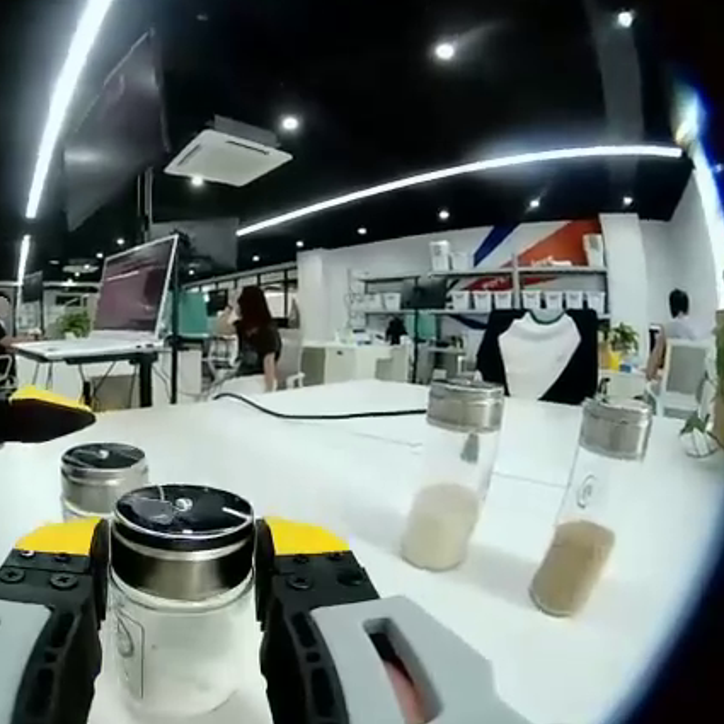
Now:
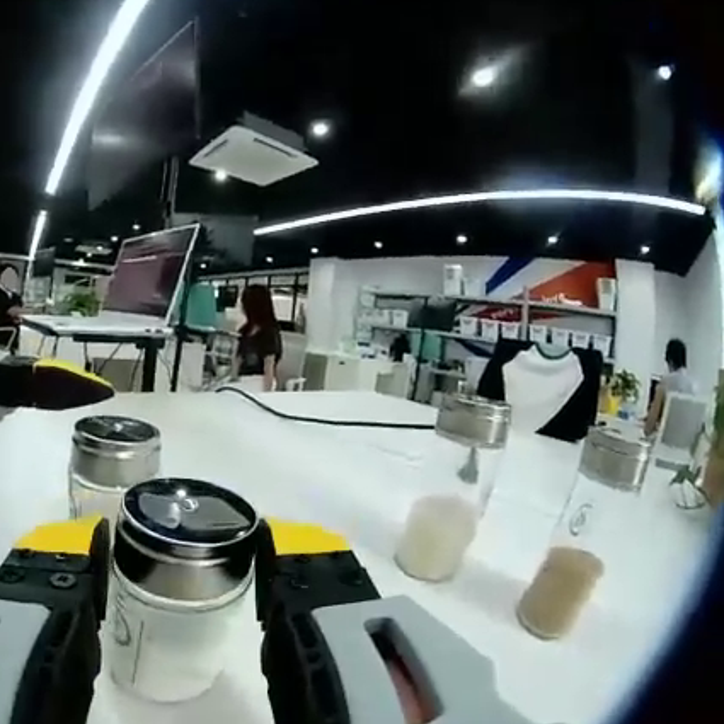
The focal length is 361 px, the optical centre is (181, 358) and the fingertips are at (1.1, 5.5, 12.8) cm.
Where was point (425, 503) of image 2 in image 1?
[425, 493]
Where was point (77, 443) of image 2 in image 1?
[66, 475]
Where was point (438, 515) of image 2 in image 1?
[440, 504]
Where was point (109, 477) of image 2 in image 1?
[100, 505]
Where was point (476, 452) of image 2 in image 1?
[474, 435]
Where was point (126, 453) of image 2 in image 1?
[114, 480]
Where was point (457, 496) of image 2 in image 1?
[457, 484]
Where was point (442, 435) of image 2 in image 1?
[434, 424]
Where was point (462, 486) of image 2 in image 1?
[464, 469]
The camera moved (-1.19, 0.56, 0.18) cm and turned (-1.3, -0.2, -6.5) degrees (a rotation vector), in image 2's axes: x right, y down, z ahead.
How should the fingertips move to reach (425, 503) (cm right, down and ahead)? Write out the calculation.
Same point in image 1: (425, 493)
Lens distortion: too large to triangulate
Depth by eye ≈ 17.8 cm
Right of the camera ≈ 15.6 cm
Down from the camera ≈ 9.2 cm
Offset = (right, down, depth) − fingertips = (15.6, 9.2, 17.8) − (1.1, 5.5, 12.8) = (14.5, 3.7, 5.0) cm
Would closing now pinch that exact spot? no
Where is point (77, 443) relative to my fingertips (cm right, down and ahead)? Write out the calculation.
Same point in image 1: (66, 475)
Lens distortion: too large to triangulate
Depth by eye ≈ 15.7 cm
Right of the camera ≈ -4.7 cm
Down from the camera ≈ 3.9 cm
Offset = (right, down, depth) − fingertips = (-4.7, 3.9, 15.7) − (1.1, 5.5, 12.8) = (-5.8, -1.6, 2.9) cm
Would closing now pinch that exact spot? no
